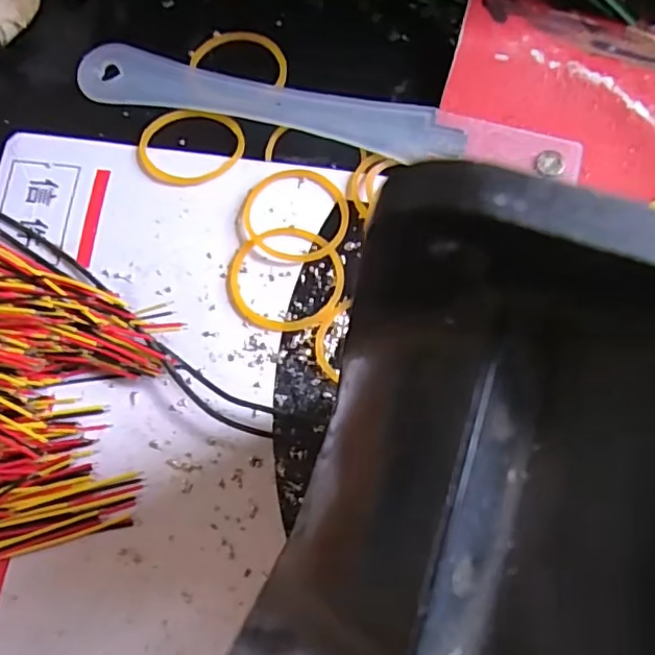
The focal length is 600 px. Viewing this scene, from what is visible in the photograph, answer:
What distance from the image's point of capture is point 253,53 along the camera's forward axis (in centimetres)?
19.2

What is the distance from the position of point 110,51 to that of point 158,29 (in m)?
0.018

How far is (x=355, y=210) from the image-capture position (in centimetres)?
17.2

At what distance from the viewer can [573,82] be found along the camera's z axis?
7.13 inches

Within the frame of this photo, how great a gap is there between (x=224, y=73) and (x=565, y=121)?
0.107 meters

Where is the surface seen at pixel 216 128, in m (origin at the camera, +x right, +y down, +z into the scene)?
(-0.034, -0.061, 0.184)

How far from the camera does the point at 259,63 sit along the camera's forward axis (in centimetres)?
19.1

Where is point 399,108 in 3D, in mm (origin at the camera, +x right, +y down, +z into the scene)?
(22, -66, 181)

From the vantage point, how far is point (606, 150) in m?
0.177

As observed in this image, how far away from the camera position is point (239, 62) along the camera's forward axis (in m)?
0.191

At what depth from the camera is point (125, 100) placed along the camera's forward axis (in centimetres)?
18.7

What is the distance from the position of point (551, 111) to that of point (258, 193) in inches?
3.61

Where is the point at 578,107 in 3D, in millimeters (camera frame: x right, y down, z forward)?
(76, -66, 180)

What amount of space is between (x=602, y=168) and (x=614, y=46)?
4.4cm

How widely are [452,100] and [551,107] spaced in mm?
30

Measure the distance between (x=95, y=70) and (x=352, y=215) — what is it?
95 millimetres

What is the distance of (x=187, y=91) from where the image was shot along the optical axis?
7.33 inches

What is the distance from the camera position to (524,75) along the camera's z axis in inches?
7.14
